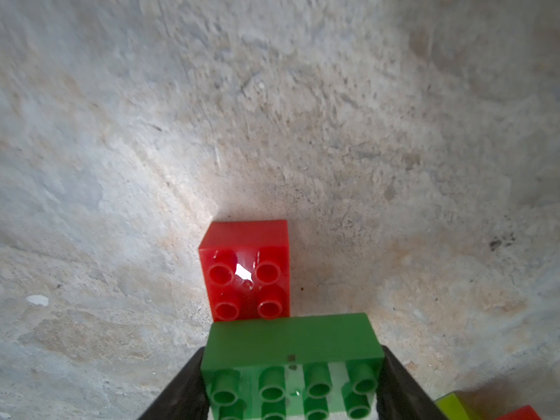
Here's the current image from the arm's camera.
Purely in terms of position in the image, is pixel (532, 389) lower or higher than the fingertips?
lower
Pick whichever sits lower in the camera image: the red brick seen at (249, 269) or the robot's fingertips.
the robot's fingertips
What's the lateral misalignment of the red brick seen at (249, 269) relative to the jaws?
left 1.4 cm
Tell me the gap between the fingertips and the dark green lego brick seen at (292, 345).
1.6 cm
